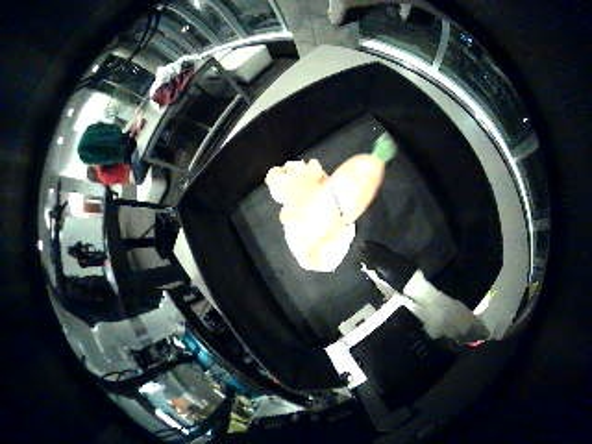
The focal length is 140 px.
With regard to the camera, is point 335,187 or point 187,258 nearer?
point 335,187

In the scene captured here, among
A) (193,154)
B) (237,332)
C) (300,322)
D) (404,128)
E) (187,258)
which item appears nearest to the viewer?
(237,332)

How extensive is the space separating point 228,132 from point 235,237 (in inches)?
54.84

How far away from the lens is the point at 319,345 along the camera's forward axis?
223 millimetres

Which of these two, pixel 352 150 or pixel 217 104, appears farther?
pixel 217 104

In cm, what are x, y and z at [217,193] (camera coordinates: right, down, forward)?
(-14.0, -4.7, 23.4)

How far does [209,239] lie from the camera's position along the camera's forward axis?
0.21 metres

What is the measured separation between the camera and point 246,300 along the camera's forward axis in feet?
0.68

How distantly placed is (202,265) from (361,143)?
0.35 m

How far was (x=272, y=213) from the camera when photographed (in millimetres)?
280

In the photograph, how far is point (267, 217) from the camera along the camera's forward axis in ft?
0.93

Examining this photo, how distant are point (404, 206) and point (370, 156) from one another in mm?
116

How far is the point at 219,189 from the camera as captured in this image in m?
0.23

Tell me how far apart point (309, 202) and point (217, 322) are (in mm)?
465

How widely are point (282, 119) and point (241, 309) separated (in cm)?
29.0

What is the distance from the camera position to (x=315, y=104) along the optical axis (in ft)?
0.55

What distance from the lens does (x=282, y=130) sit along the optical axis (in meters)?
0.19

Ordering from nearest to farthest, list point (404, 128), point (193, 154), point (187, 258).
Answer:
point (404, 128), point (187, 258), point (193, 154)

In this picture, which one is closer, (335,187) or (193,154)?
(335,187)

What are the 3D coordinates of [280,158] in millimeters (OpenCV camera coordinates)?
(-25, -113, 246)

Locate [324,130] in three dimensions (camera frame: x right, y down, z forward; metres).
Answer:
(0.059, -0.167, 0.232)

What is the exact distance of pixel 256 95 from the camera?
1138 mm

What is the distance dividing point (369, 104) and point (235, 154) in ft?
0.90
